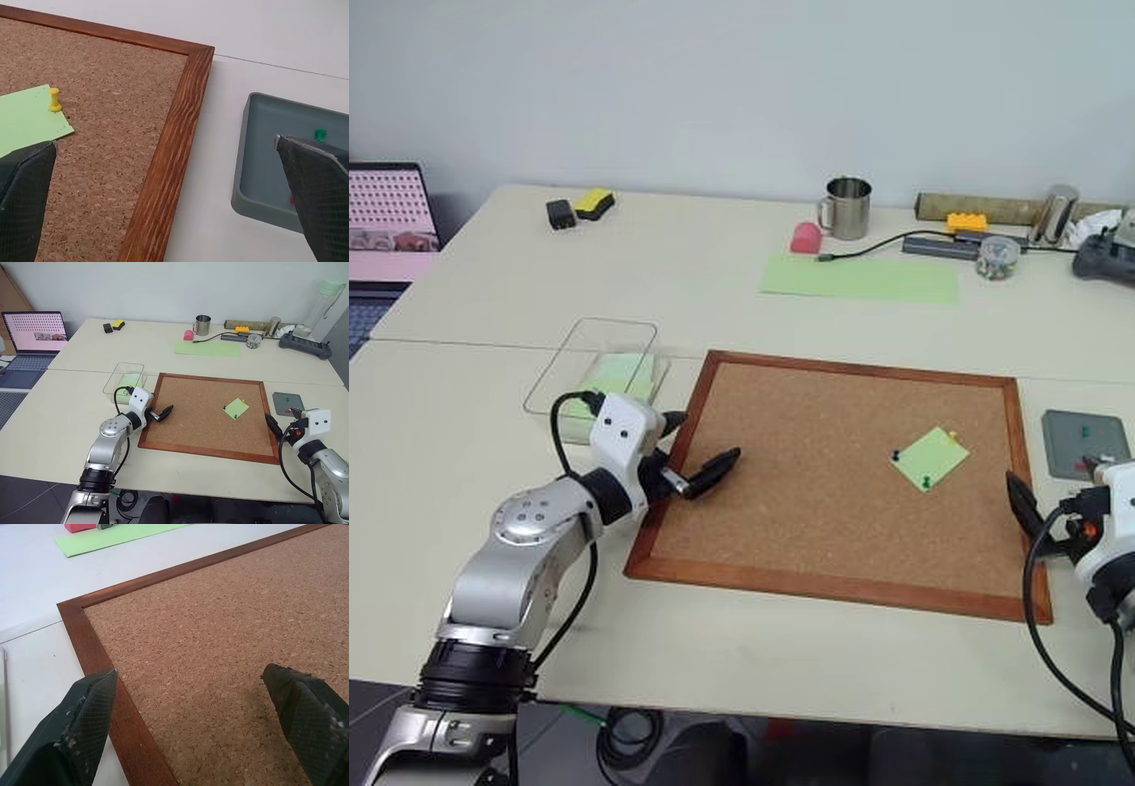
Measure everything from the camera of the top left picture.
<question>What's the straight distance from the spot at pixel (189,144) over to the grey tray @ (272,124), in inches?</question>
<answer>2.6 inches</answer>
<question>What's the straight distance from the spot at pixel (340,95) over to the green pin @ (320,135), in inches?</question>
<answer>2.8 inches</answer>
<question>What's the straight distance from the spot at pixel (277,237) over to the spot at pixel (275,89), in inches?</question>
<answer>5.1 inches</answer>
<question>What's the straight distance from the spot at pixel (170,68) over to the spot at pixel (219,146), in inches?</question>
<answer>2.8 inches</answer>
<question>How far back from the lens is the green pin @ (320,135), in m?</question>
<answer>0.210 meters</answer>
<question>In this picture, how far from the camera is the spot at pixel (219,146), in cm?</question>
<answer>20.0 centimeters</answer>
